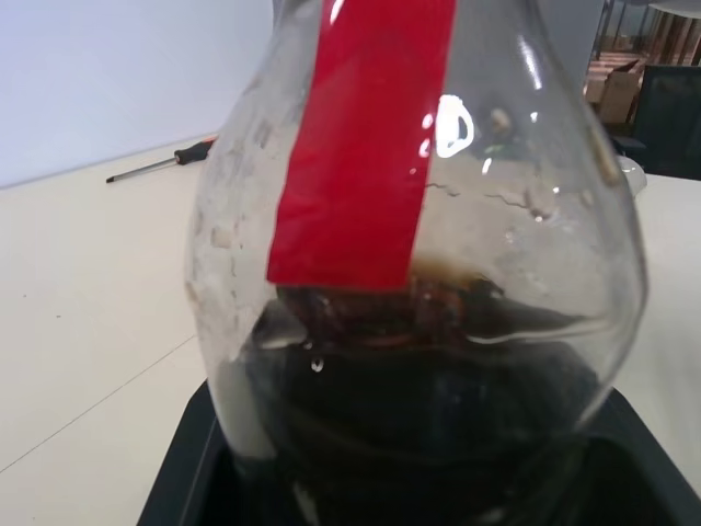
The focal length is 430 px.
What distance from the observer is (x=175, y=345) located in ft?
0.870

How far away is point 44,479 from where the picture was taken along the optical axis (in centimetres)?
18.8

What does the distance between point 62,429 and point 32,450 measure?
0.047 feet

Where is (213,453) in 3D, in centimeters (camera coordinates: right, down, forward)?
(-2.0, 2.7, 6.1)

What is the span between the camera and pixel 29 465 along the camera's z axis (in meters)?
0.194

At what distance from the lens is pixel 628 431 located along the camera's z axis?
69 mm

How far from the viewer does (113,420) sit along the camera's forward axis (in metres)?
0.217

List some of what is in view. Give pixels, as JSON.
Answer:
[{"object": "dark drink", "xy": [416, 407]}]

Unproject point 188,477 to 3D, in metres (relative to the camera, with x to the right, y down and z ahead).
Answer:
(-0.023, 0.030, 0.060)

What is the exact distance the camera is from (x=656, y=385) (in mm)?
237

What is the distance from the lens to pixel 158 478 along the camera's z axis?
0.212ft

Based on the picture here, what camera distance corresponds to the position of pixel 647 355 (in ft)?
0.840
